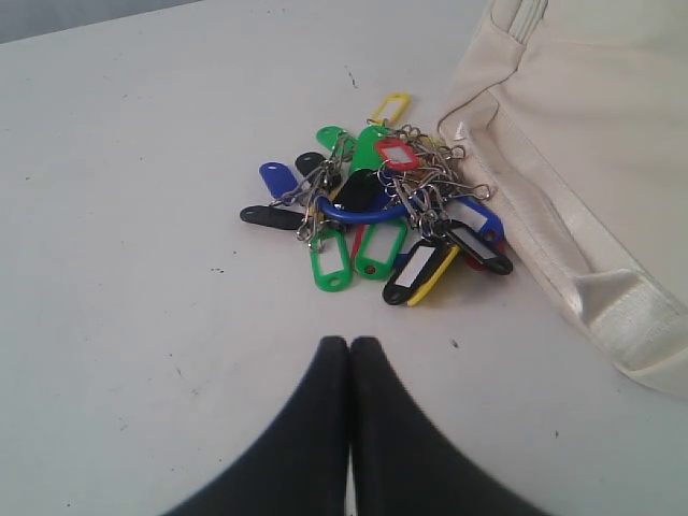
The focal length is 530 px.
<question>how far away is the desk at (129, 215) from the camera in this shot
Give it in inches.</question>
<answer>~14.6 in.</answer>
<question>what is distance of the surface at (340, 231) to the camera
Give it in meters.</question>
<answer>~0.329 m.</answer>
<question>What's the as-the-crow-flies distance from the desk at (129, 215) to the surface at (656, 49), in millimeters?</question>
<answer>~327 mm.</answer>
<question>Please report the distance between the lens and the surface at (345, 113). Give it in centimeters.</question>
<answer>~43.0 cm.</answer>
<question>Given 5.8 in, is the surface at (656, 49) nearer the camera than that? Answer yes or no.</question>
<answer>No.</answer>
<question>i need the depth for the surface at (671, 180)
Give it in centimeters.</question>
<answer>~23.6 cm.</answer>
